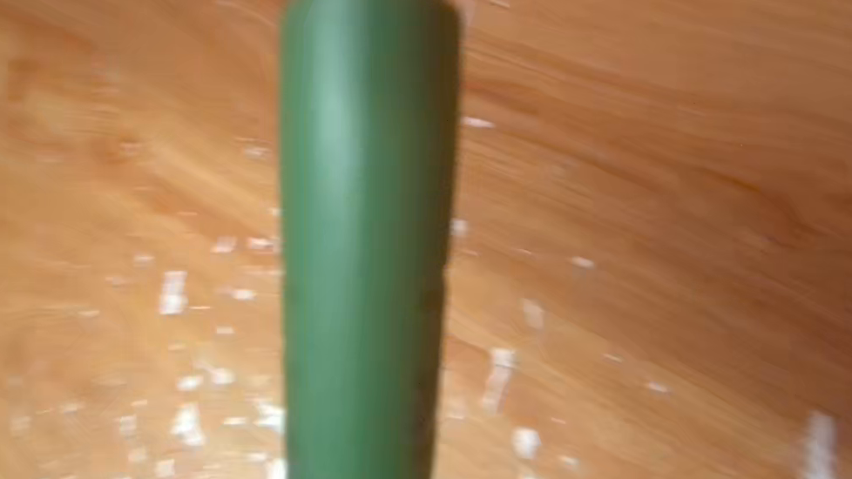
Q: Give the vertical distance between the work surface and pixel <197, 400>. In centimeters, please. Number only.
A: 0.0
